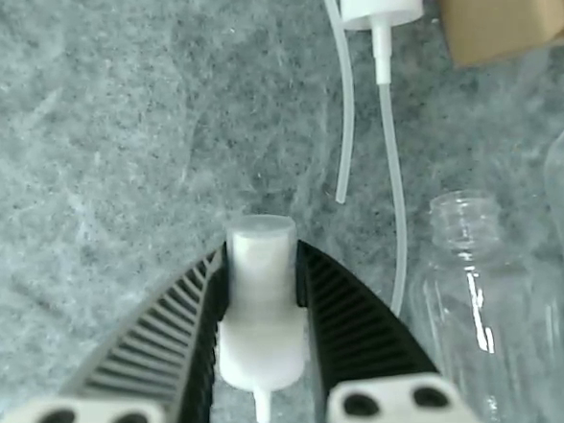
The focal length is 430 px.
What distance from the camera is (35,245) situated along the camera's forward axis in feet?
0.499

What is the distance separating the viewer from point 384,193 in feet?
0.463

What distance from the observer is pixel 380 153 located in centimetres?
13.9

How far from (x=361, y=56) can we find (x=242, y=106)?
0.040m

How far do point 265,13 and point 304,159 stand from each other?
0.046m

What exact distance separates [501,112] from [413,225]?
44mm

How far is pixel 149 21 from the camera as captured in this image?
135mm

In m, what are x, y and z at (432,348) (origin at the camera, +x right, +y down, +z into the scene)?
(0.053, 0.048, 0.152)

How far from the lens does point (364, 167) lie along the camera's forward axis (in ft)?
0.458

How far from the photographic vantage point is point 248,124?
0.139 m

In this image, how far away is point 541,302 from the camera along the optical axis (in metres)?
0.146

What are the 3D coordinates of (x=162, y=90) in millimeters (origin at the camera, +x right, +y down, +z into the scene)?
(-38, -39, 138)

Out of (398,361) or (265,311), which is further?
(265,311)

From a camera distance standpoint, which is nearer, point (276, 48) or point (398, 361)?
point (398, 361)

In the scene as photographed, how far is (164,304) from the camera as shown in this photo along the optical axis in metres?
0.106

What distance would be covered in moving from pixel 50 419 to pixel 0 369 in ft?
0.387

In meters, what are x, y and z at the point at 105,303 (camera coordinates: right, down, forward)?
(-0.063, 0.033, 0.155)

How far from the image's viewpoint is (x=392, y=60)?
13.3cm

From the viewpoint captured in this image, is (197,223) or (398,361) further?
(197,223)

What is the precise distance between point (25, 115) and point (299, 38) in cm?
9.2

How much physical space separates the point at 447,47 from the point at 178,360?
116 mm
